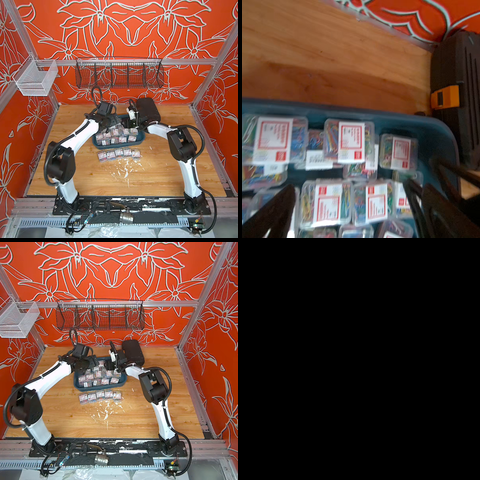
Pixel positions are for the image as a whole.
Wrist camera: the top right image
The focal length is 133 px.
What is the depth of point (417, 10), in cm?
25.3
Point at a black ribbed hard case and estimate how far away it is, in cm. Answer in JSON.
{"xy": [474, 103], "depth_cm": 23.9}
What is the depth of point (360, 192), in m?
0.20
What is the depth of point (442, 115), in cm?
26.3
